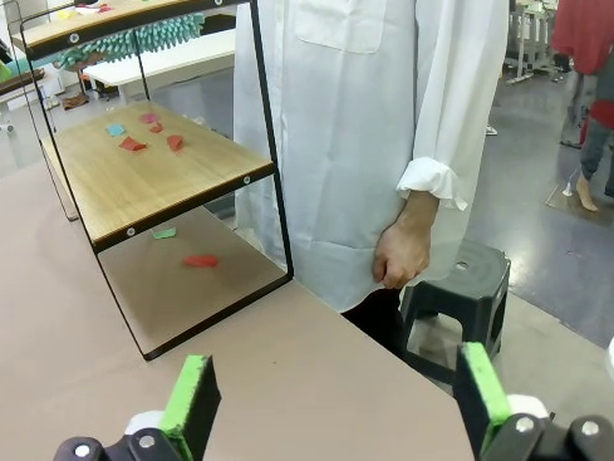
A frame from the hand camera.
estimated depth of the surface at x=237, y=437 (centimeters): 38.5
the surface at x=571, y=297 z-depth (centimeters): 157.5
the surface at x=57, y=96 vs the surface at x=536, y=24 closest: surface at x=536, y=24
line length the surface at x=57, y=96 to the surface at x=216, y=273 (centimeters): 556.8
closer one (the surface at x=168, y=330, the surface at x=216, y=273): surface at x=168, y=330
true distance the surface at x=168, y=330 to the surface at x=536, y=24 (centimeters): 462.0
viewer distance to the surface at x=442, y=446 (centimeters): 35.7
